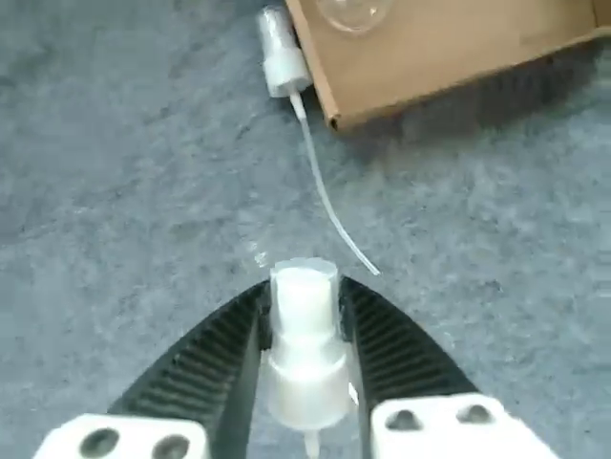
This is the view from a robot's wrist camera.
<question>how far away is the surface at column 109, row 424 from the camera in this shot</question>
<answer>7.5 cm</answer>
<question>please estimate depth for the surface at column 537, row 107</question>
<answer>21.6 cm</answer>
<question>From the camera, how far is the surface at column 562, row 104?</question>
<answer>21.5 cm</answer>
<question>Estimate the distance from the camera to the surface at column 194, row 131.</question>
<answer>23.4 cm</answer>
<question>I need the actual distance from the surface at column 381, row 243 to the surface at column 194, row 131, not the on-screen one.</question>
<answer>11.7 cm</answer>
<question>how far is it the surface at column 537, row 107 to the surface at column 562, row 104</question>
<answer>1.2 cm</answer>
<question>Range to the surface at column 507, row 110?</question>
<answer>21.8 cm</answer>
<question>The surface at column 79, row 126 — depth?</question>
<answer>24.0 cm</answer>
